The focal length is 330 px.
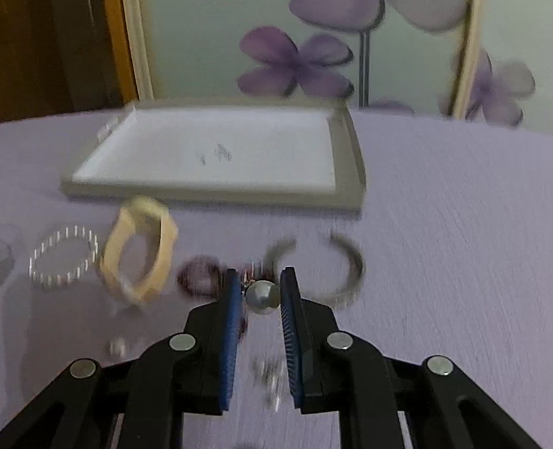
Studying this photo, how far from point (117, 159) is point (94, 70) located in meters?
2.232

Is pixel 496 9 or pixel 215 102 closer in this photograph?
pixel 215 102

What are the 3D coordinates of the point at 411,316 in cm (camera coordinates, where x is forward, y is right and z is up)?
(20.1, 9.1, -6.3)

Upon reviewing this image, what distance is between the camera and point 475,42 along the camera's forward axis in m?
0.602

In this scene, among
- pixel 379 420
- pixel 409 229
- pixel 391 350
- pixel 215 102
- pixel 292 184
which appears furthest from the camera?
pixel 215 102

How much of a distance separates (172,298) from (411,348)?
0.160m

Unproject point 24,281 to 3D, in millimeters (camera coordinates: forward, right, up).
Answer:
(210, -207, -52)

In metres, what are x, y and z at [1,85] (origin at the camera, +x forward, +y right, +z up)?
(1.021, -1.283, 0.623)

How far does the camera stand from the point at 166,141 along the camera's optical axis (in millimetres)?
363

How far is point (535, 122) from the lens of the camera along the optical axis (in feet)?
2.519

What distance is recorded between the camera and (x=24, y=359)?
162mm

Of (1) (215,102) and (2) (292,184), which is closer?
(2) (292,184)

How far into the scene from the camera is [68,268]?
0.732 ft

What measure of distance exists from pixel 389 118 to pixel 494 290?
288 mm

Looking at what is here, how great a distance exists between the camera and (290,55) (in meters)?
0.693

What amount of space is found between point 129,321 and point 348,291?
0.147 m

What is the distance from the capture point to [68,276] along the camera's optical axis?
216 mm

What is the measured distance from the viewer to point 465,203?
0.284 metres

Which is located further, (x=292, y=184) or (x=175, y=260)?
(x=292, y=184)

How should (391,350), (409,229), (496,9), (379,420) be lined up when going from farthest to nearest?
(496,9)
(409,229)
(391,350)
(379,420)

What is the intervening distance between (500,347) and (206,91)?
795 millimetres

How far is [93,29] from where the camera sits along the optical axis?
5.999 ft

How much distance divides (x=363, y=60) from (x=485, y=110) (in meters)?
0.415
